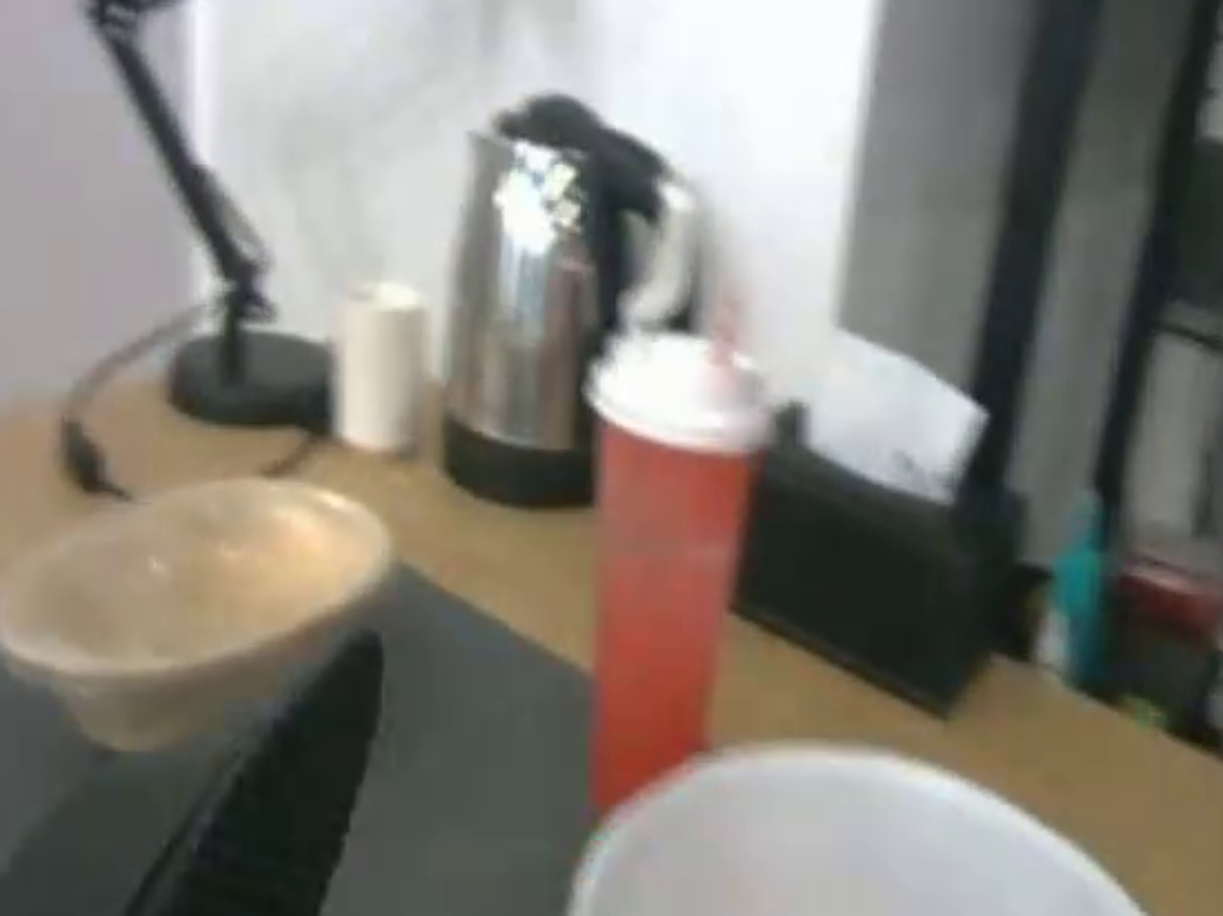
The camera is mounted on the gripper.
[request] Would a ruler show the cup at <385, 319> as wider than 0.1 m?
[reply] no
[request] Compare the depth of the white lid at <681, 390> and the black tissue box; which is closer to the camera? Reply in plain English.
[reply] The white lid is the nearer one.
[request] Distance from the cup at <385, 319> to the white lid at <681, 390>? A rough figure will do. Reply in plain English.
[reply] Somewhere around 0.45 m.
[request] Please tell me the depth of the bowl at <170, 612> as seen from the camera. A rough figure will do. Reply in plain English.
[reply] The depth is 0.60 m.
[request] the depth at the cup at <385, 319>? A rough figure will do. Reply in plain English.
[reply] Somewhere near 0.87 m.
